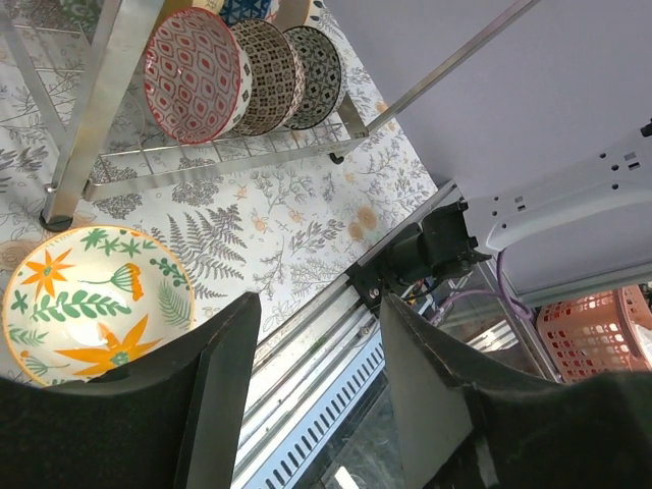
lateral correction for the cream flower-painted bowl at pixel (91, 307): Left.
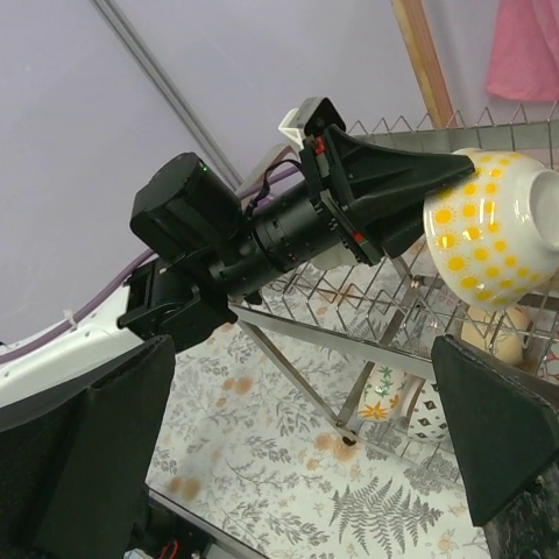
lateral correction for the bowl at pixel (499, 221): Right.
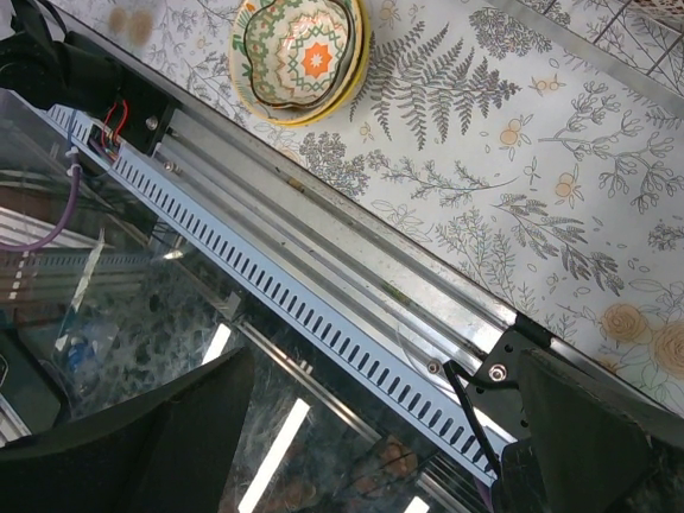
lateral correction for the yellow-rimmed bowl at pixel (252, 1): Left.
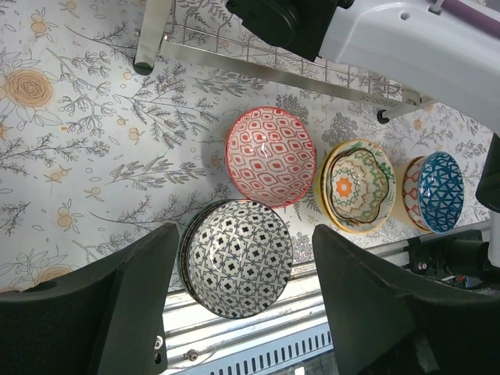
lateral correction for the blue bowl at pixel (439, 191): Right.
